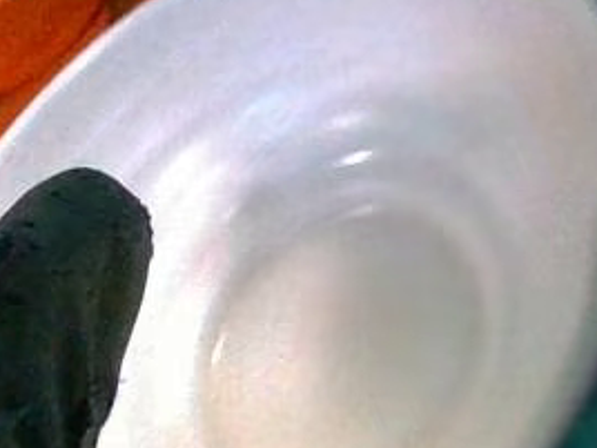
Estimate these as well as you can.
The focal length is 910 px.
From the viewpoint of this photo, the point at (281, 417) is 19.5 cm away.
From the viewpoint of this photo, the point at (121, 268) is 9.2 cm away.
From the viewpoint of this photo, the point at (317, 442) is 18.8 cm away.
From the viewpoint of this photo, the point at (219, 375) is 20.7 cm away.
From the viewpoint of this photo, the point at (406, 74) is 19.5 cm away.
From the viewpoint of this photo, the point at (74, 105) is 20.8 cm away.
